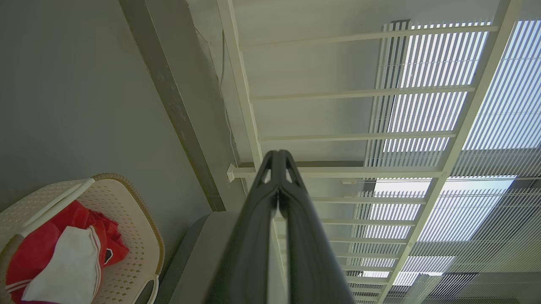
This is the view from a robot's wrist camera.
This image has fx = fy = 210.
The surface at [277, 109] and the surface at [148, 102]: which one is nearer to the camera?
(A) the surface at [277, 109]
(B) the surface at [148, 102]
B

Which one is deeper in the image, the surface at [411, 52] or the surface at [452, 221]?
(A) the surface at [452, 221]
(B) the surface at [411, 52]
A

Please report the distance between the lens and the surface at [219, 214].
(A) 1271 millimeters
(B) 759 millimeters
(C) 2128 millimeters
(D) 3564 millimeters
B

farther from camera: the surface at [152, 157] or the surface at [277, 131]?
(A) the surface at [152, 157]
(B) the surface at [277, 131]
B

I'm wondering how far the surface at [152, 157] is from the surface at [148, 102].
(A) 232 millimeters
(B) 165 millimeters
B

